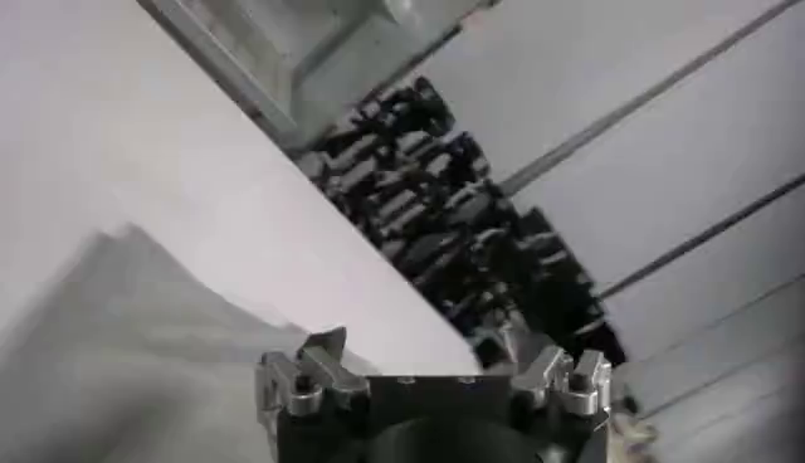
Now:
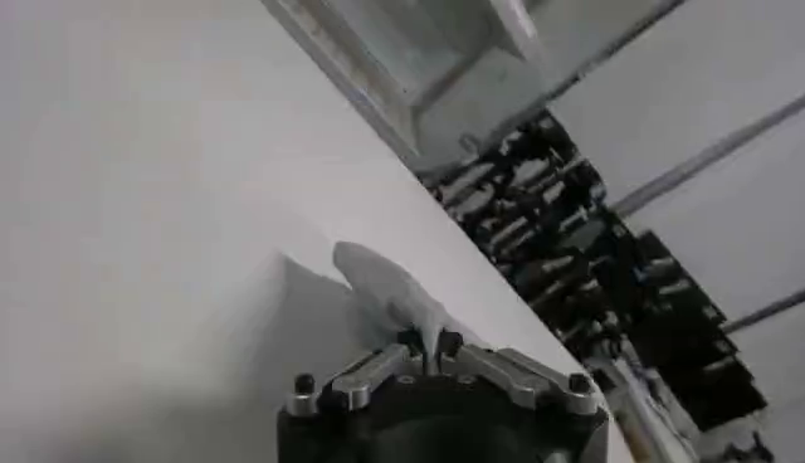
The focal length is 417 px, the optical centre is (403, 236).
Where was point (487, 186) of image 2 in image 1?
[370, 157]
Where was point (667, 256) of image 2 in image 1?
[550, 230]
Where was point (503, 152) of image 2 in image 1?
[387, 124]
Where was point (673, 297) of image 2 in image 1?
[552, 267]
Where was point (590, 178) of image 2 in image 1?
[472, 151]
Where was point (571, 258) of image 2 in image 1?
[460, 232]
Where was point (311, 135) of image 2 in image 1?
[87, 53]
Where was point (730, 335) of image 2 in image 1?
[604, 301]
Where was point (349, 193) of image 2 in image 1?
[138, 123]
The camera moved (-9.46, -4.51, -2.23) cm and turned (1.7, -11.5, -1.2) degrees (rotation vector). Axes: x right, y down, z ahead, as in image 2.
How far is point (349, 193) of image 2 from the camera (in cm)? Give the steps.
Match in image 1: (138, 123)
Lens distortion: small
Without the rotation = (138, 123) rotated by (-1.7, 11.5, 1.2) degrees = (247, 142)
Disparity in x = 247 - 349 = -102 px
Pixels from centre = 247 - 403 = -156 px
Depth = (focal length · move right - pixels from centre · move ahead) / disparity = (417 · (-9.46) - (-156) · (-2.23)) / (-102) = (-3944.82 - 347.88) / (-102) = -4292.7 / (-102) = 42.1 cm
